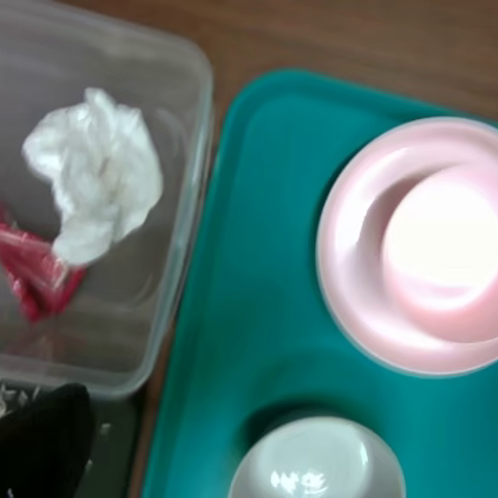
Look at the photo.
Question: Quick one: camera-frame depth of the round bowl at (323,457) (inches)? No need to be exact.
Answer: I'd estimate 14 inches.

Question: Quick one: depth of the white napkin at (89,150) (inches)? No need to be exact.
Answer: I'd estimate 11 inches.

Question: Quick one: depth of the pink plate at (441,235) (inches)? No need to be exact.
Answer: I'd estimate 13 inches.

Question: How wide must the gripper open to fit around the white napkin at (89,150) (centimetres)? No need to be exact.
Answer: Around 7 centimetres, I'd say.

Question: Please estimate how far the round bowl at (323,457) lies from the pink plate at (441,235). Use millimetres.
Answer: Somewhere around 192 millimetres.

